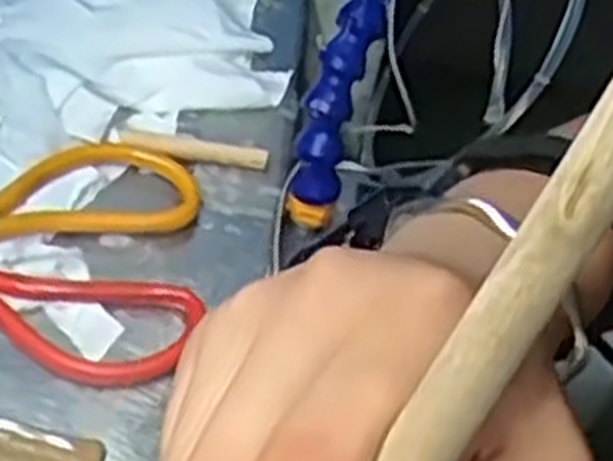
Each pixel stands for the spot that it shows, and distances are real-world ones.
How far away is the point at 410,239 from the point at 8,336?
275 mm

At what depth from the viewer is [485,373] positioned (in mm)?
164

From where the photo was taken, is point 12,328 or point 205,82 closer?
point 12,328

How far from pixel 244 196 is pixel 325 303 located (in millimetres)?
376

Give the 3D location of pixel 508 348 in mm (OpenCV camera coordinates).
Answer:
(29, 17, 161)

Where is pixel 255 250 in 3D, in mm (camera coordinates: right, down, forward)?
(-26, 10, 558)

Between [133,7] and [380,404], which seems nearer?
[380,404]

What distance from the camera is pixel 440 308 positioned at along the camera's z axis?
0.614 feet

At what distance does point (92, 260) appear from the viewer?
0.531 meters

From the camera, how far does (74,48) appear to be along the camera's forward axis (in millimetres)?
585

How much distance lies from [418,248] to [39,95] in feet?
1.065

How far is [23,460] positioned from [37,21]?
0.246m

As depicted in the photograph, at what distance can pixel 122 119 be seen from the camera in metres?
0.596

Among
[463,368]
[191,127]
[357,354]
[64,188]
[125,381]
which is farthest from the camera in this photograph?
[191,127]

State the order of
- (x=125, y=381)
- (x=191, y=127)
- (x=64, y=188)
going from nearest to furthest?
(x=125, y=381), (x=64, y=188), (x=191, y=127)

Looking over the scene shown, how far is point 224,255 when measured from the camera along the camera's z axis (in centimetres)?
55.2

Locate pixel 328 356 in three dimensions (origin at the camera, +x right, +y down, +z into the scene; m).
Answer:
(0.004, 0.021, 0.188)

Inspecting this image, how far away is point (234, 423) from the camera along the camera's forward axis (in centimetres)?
18.8

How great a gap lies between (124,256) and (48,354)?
70 mm

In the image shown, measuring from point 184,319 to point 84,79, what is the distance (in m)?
0.143

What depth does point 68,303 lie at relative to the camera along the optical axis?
1.681 feet

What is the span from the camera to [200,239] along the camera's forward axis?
21.77 inches

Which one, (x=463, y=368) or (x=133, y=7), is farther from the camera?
(x=133, y=7)
